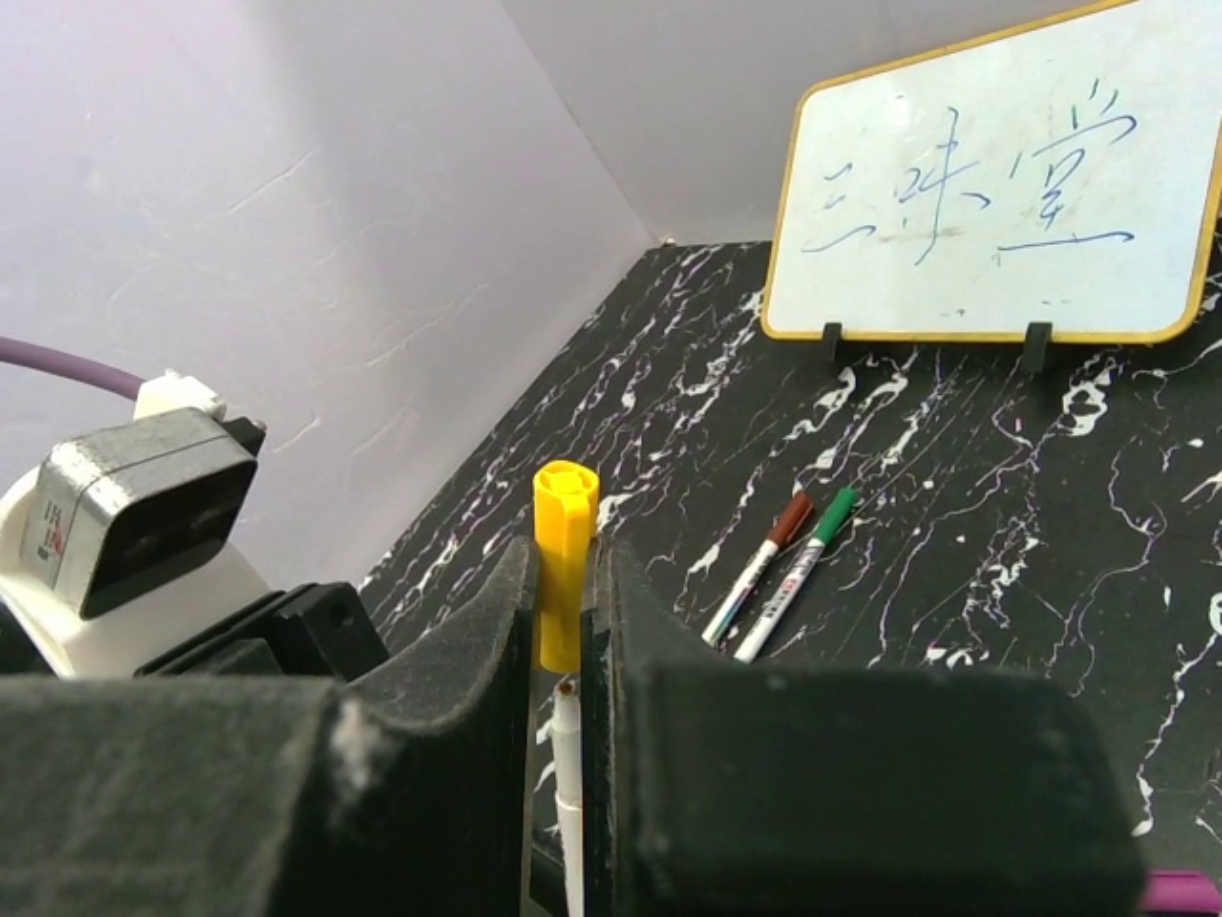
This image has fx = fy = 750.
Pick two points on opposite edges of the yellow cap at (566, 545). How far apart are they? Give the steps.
True size ~ 4.4 cm
Opposite edges: (566, 461), (566, 673)
Apparent size = 673 - 461 = 212 px
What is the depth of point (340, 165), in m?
0.728
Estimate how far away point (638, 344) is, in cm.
78.8
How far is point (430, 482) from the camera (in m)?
0.828
